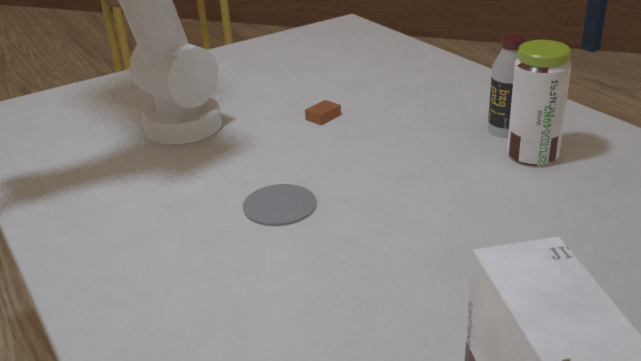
1. What's the z-distance of the block seen at (323, 112) from the camera? A rough figure will do.
1.06 metres.
2. How far is the coaster seen at (279, 205) from me, looking through this camera? A rough figure will do.
0.87 metres.
3. what depth is point (305, 211) at
A rough figure will do.
0.85 metres.
4. What's the camera's distance to point (171, 51)? A rough figure will do.
0.98 metres.
5. The jar seen at (539, 102) and point (604, 350): which of them is farther from the lens?
The jar seen at (539, 102).
6. For this image, determine the depth of point (265, 66). A rough figure will do.
1.29 metres.
